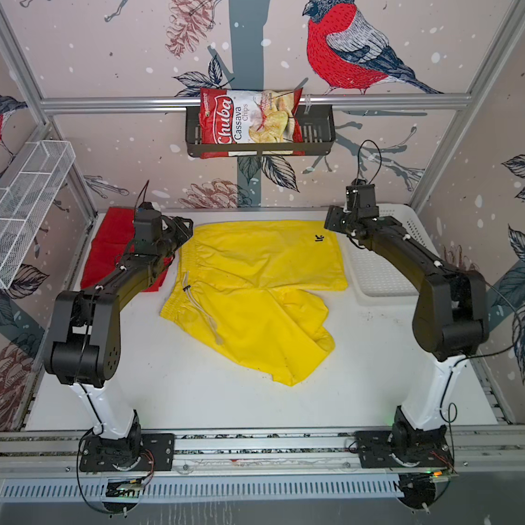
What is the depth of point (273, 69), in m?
0.928
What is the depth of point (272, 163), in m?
1.167
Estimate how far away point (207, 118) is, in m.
0.916
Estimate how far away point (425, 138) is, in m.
1.078
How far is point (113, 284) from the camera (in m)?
0.578
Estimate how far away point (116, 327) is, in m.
0.522
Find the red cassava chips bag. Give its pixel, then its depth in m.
(228, 117), 0.907 m
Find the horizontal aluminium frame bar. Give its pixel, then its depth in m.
(382, 101), 0.960 m
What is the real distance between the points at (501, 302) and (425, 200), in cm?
46.6
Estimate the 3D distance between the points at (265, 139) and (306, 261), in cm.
41.6
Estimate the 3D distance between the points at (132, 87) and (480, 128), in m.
1.024
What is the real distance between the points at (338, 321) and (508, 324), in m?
0.409
